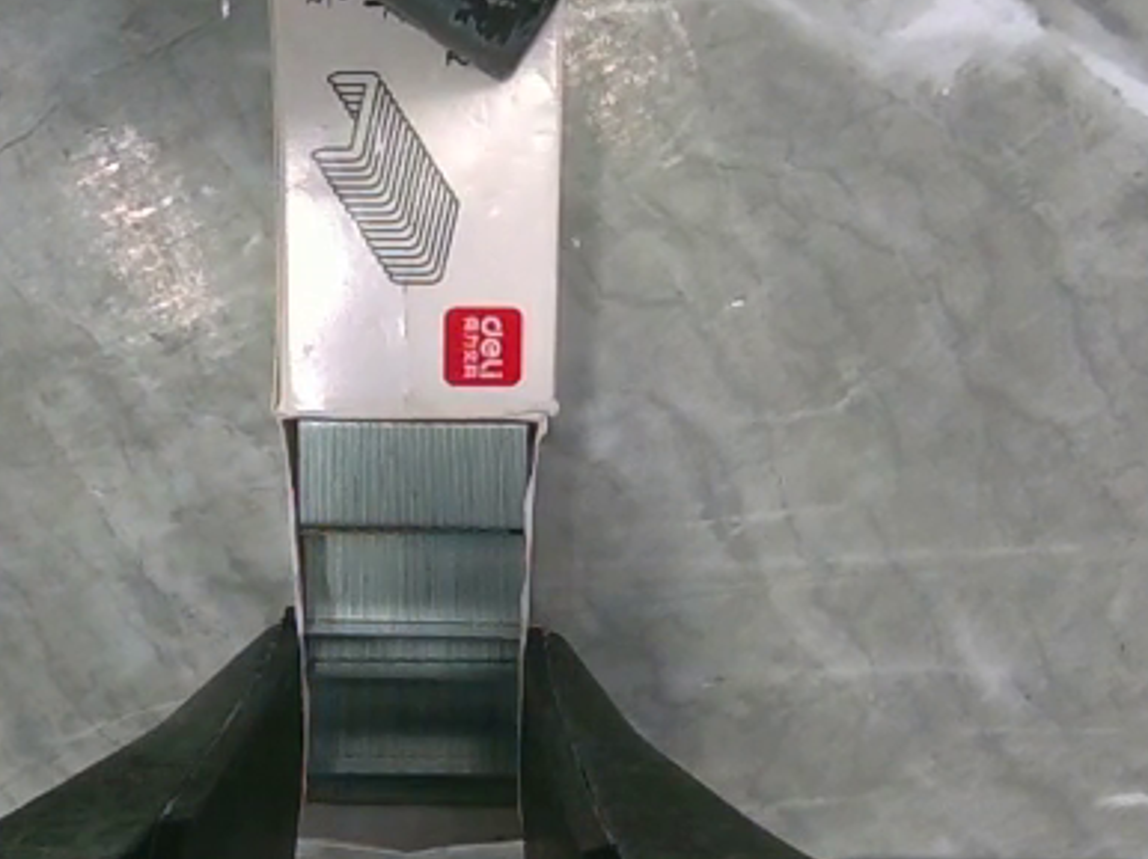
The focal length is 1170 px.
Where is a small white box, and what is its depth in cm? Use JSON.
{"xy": [420, 164], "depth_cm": 12.4}
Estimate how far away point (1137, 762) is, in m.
0.151
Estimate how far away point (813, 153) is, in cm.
13.7
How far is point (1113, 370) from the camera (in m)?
0.140
